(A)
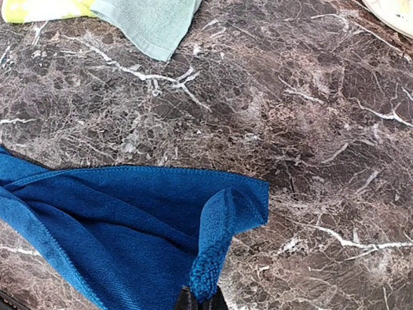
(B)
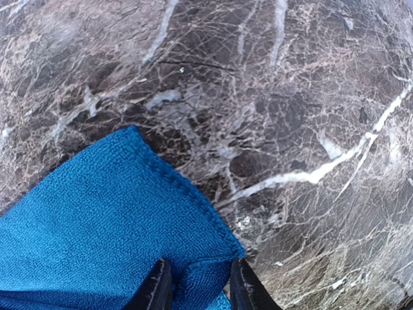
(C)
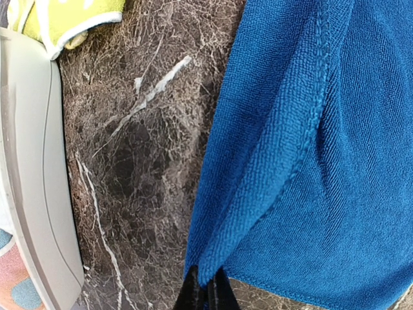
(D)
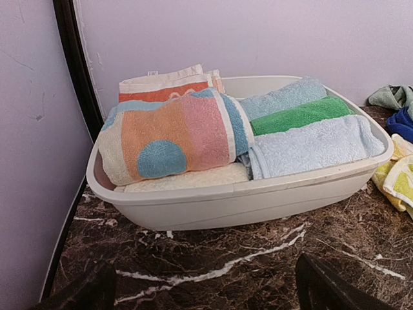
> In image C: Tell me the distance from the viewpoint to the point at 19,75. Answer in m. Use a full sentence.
From the lens, the point at 19,75 is about 0.114 m away.
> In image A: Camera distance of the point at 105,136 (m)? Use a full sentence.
The point at 105,136 appears at a camera distance of 0.287 m.
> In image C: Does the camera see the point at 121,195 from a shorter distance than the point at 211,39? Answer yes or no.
No
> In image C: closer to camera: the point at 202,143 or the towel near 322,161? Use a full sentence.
Between the point at 202,143 and the towel near 322,161, the one more in the foreground is the towel near 322,161.
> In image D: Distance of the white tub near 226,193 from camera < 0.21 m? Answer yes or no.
Yes
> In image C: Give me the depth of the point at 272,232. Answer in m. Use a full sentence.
The distance from the camera to the point at 272,232 is 0.131 m.
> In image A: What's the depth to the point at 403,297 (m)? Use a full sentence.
The photo places the point at 403,297 at a depth of 0.255 m.
